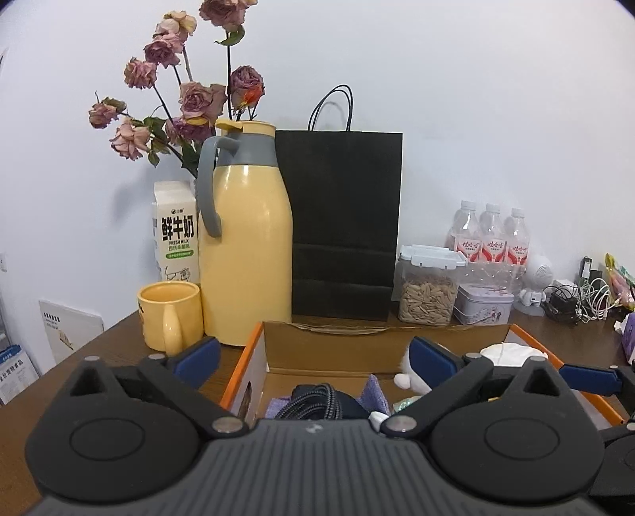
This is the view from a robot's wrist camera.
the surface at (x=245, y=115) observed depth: 17.1 inches.
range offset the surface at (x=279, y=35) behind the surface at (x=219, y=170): 5.7 inches.
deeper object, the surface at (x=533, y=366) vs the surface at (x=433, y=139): The surface at (x=433, y=139).
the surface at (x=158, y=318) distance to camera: 13.6 inches.
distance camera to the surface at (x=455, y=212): 22.7 inches.
